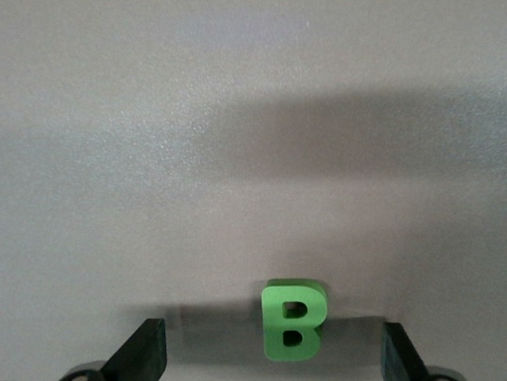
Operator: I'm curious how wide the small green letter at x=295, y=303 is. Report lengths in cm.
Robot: 2.3 cm
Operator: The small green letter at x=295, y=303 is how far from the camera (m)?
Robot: 0.146 m
